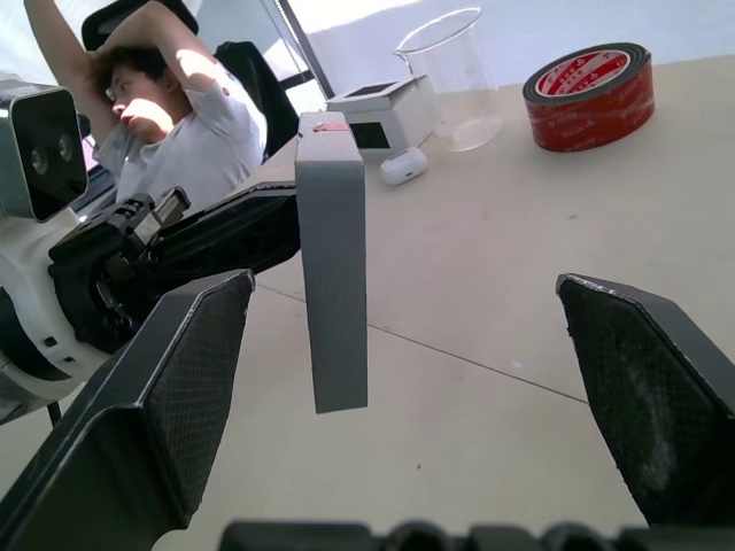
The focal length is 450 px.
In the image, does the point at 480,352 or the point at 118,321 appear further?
the point at 480,352

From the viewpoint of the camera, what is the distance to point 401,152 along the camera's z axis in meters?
0.527

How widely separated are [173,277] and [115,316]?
0.026m

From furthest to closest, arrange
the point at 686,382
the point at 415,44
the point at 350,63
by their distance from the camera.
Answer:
the point at 350,63 → the point at 415,44 → the point at 686,382

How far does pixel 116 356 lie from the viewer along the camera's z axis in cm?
6.5

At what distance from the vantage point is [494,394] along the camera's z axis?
268 millimetres

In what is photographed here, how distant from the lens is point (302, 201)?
0.315 feet

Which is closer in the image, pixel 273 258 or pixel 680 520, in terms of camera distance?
pixel 680 520

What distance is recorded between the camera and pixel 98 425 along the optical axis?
0.057 meters

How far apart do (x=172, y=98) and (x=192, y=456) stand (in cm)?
116.9

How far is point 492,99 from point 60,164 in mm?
431

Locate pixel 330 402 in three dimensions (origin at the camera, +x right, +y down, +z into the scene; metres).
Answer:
(-0.010, 0.035, 0.121)

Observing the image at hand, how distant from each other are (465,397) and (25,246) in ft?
0.759

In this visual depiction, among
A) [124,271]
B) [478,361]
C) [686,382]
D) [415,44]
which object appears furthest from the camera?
[415,44]

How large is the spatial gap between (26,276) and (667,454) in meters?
0.181

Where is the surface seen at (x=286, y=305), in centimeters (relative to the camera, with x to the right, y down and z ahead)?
(-7.9, 3.3, 43.9)

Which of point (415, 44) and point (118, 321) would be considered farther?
point (415, 44)

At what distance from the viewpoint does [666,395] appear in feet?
0.216

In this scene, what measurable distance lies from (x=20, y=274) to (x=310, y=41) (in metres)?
0.918

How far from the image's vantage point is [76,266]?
0.151 meters

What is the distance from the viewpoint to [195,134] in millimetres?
1019

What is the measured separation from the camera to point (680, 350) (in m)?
0.065

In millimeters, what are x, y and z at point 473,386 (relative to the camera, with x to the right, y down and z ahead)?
(65, 70, 278)
